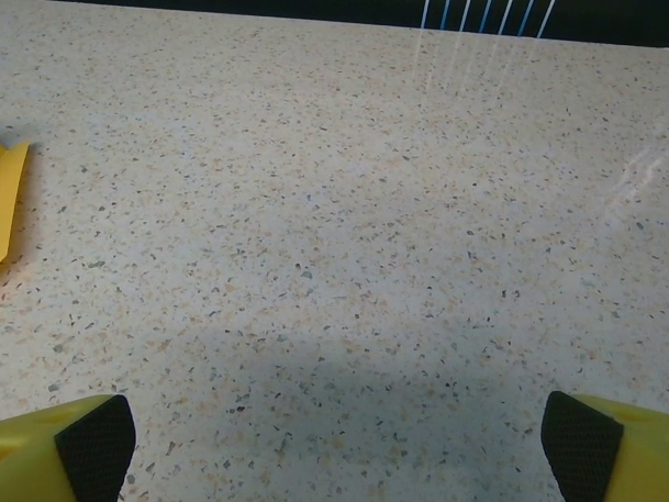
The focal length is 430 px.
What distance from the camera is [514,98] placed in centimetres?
32.1

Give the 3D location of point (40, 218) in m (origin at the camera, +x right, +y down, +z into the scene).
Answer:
(-0.154, -0.017, 0.222)

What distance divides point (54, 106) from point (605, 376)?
35.4 cm

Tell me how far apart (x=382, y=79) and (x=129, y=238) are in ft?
0.71

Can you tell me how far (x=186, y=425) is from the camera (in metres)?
0.16

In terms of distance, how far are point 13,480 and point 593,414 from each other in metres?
0.10

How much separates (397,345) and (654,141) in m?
0.25

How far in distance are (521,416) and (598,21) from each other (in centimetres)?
39.6

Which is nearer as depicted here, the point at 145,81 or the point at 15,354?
the point at 15,354

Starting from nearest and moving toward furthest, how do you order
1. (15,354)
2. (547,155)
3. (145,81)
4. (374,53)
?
(15,354) < (547,155) < (145,81) < (374,53)

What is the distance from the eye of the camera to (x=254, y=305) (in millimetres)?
195

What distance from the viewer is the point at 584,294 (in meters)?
0.21

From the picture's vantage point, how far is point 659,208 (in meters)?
0.25

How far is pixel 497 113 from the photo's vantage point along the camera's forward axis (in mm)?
307

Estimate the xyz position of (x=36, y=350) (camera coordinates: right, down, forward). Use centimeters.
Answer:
(-12.4, 4.2, 17.6)

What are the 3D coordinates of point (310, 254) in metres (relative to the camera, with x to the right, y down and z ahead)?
(-0.012, 0.002, 0.216)

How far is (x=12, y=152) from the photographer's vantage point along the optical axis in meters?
0.25

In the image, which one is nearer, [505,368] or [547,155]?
[505,368]

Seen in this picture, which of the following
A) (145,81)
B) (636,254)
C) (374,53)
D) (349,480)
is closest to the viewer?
(349,480)

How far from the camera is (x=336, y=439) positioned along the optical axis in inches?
6.30

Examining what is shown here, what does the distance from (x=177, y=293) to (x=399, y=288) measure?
0.340 feet

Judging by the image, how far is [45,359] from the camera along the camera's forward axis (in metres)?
0.17

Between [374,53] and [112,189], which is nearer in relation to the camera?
[112,189]
